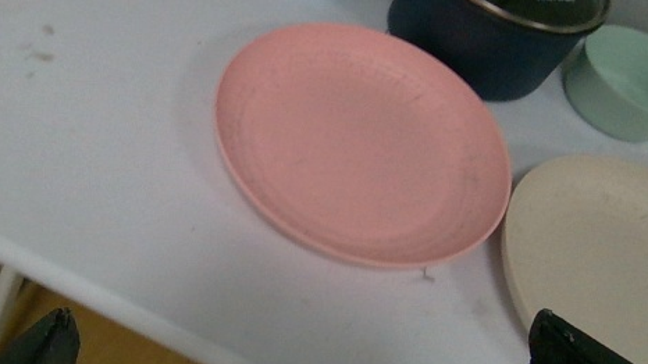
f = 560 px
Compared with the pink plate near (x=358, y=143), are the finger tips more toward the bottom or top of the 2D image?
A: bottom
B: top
A
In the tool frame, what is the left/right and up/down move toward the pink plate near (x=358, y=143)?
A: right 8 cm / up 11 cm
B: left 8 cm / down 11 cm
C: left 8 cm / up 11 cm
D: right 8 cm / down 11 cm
D
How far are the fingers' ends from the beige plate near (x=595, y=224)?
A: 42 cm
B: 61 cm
A
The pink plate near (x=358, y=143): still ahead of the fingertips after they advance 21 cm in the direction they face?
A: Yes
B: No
A
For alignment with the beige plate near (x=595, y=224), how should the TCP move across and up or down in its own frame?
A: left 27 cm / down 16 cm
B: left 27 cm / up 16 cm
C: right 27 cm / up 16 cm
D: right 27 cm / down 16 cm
D
